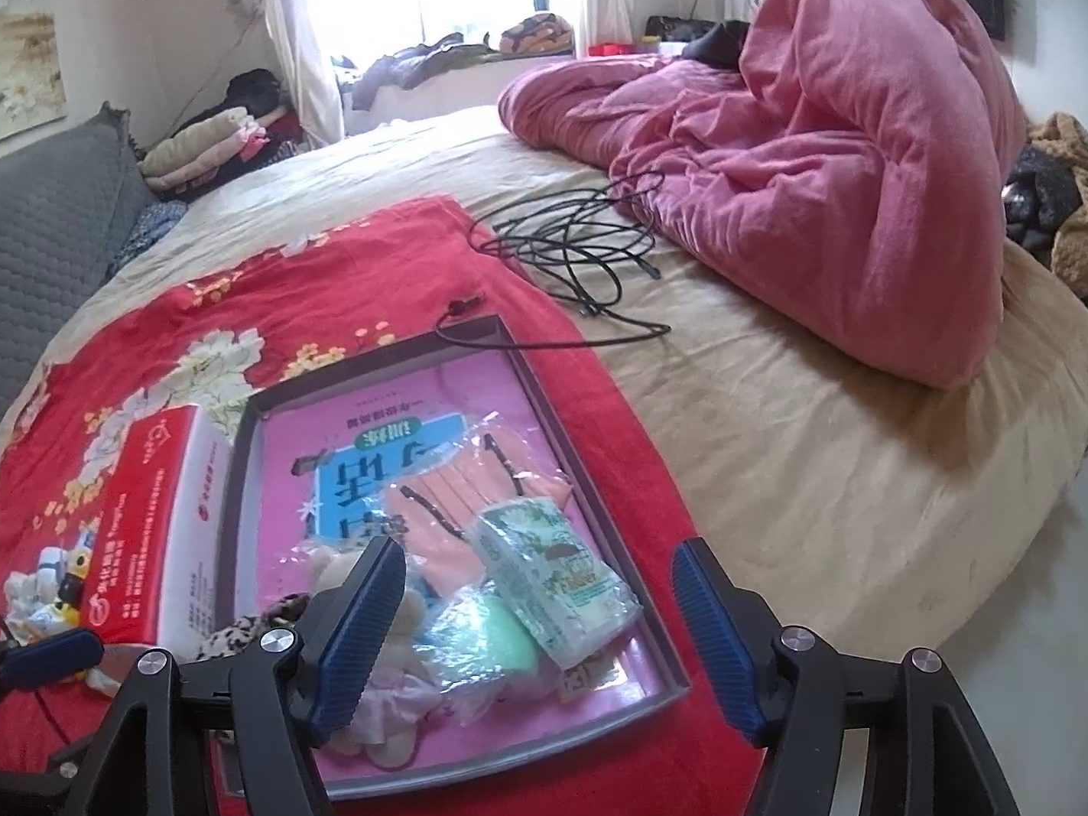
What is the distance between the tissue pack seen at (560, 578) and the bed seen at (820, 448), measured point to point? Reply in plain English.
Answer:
That's roughly 0.212m.
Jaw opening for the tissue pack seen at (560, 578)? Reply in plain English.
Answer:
About 0.043m across.
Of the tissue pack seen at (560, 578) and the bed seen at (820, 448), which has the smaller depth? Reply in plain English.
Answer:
The tissue pack, by the look of it.
